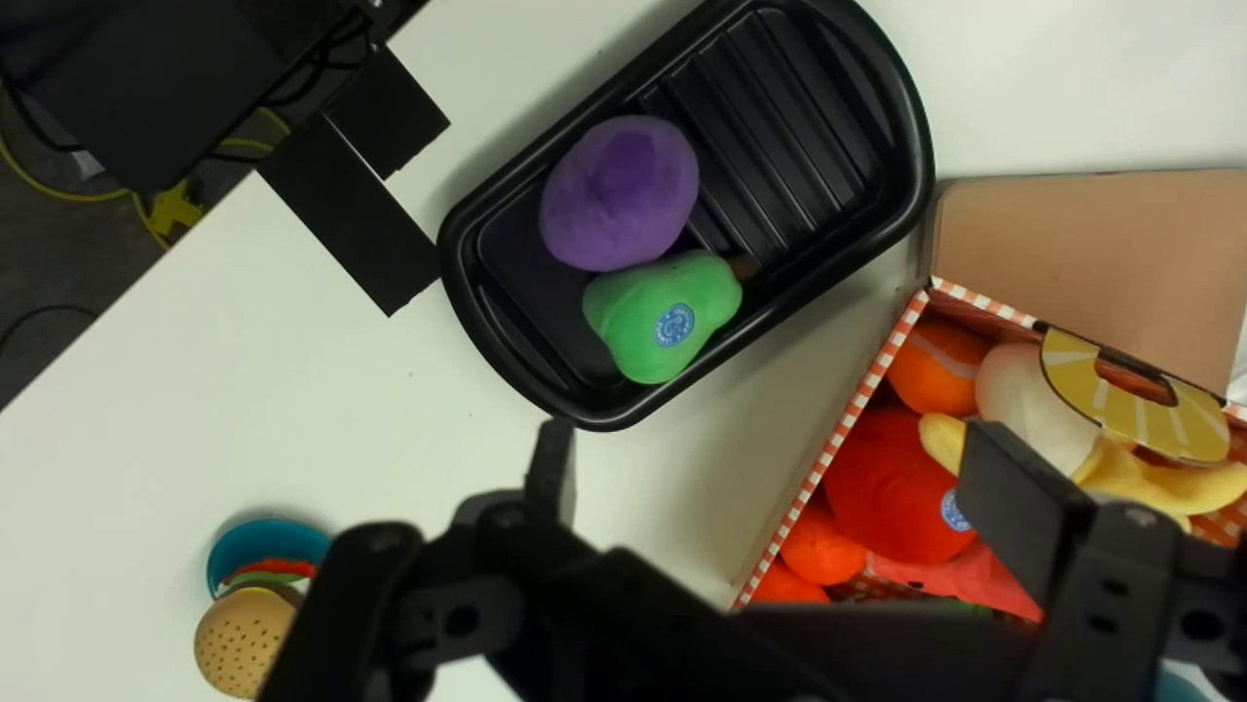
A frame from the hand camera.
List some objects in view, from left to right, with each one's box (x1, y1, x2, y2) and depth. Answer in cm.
- blue bowl: [207, 519, 330, 597]; 45.0 cm
- black tray: [438, 0, 933, 431]; 37.4 cm
- purple plush toy: [540, 116, 699, 272]; 32.7 cm
- green plush pear: [583, 252, 742, 384]; 35.3 cm
- cardboard box: [735, 171, 1247, 606]; 38.3 cm
- red plush toy: [750, 560, 830, 604]; 41.6 cm
- red plush toy: [780, 498, 867, 586]; 39.1 cm
- red plush toy: [822, 407, 975, 565]; 34.6 cm
- red plush toy: [870, 541, 1042, 621]; 37.2 cm
- orange plush toy: [887, 316, 994, 417]; 33.9 cm
- yellow plush banana: [919, 414, 1247, 523]; 29.5 cm

